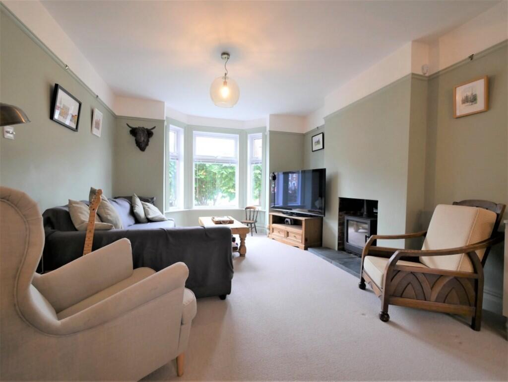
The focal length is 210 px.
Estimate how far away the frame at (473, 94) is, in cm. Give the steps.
Edge pixels: (487, 76), (453, 117)
Actual size ~ 47.2 cm
Size in pixels = sqrt((487 - 453)**2 + (117 - 76)**2) = 53 px
Depth = focal length * actual size / size in pixels = 210 * 47.2 / 53 = 187.0 cm
